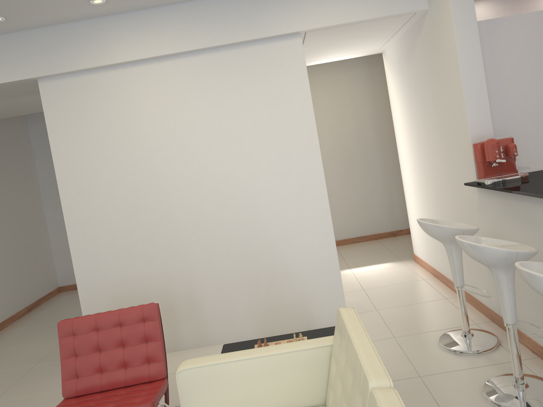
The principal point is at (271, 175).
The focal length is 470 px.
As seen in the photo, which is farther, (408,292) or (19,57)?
(408,292)

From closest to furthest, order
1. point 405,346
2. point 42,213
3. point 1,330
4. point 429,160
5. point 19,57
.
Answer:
point 405,346 → point 19,57 → point 429,160 → point 1,330 → point 42,213

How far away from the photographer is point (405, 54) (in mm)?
5137

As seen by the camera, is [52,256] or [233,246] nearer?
[233,246]

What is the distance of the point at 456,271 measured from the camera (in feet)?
11.8

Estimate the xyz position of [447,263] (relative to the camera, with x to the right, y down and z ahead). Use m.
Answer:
(1.84, 0.92, 4.92)

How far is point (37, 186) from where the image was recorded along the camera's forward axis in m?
7.83

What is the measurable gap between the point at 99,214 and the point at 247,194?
1.41 meters

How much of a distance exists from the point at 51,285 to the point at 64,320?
505 centimetres

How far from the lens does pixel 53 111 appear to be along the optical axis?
4389mm

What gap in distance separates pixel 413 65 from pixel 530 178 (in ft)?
6.28

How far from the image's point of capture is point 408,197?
5997mm

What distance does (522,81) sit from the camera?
13.0 feet

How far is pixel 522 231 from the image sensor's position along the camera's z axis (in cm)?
322

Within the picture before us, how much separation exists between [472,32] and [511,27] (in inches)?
17.4

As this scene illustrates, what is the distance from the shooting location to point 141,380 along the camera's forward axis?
3.15m

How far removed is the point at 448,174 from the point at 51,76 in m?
3.83

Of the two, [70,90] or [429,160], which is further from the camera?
[429,160]

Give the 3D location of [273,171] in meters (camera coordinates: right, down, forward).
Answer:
(0.02, -0.04, 4.40)

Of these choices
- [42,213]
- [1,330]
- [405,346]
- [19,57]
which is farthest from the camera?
[42,213]

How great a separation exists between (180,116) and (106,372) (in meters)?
2.25

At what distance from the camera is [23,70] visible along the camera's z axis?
14.1 ft

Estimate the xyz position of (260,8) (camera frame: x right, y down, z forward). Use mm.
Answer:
(-98, -1510, 4242)
